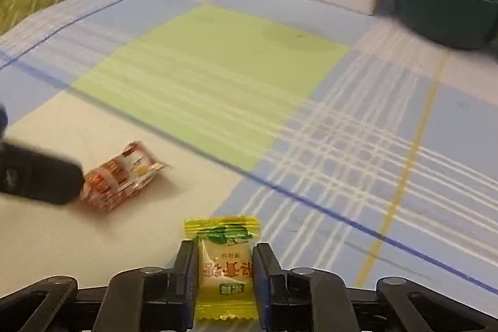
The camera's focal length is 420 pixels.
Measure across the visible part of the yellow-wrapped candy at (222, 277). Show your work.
Actual size ≈ 3.8 cm
Endpoints: (222, 217), (222, 321)
Size in the image = 321 - 217 = 104 px
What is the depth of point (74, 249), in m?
0.18
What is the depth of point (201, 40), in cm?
33.0
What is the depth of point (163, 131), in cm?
24.4
